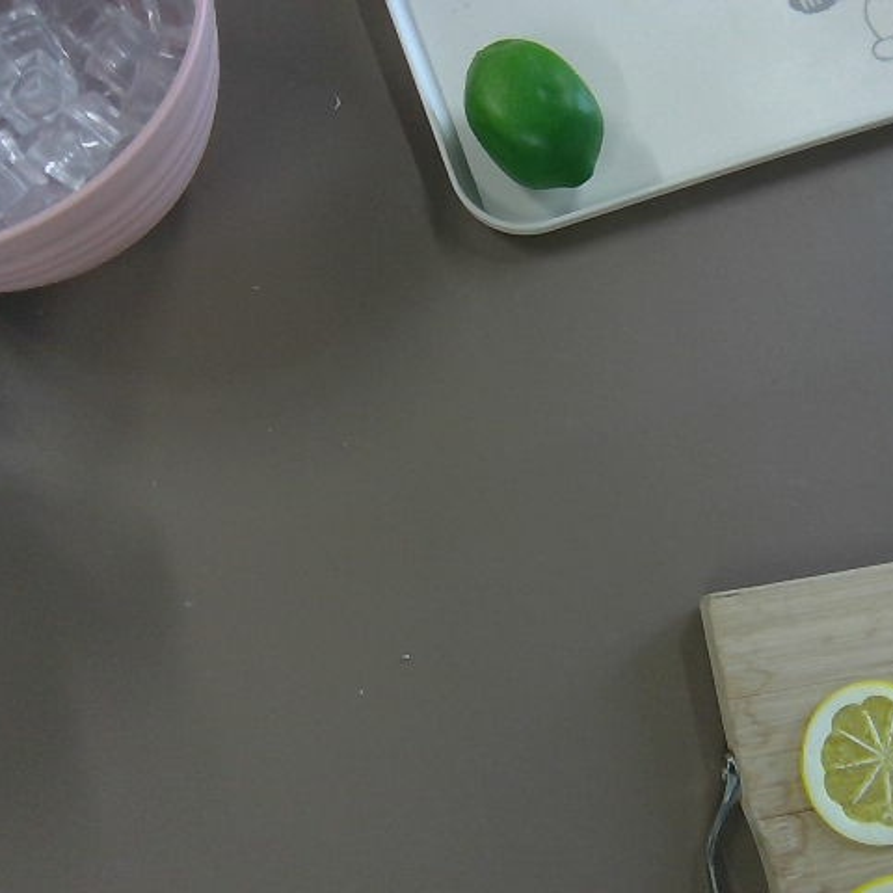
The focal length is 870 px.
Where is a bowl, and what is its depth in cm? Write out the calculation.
Position in the image: (112, 213)
Edge pixels: (0, 291), (218, 70)
Size in pixels = sqrt((218 - 0)^2 + (291 - 70)^2) = 310 px
True size ≈ 11.5 cm
Distance from the camera = focal length * true size / size in pixels = 870 * 11.5 / 310 = 32.3 cm
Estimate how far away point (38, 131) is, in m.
0.315
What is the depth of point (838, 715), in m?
0.327
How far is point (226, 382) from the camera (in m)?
0.368
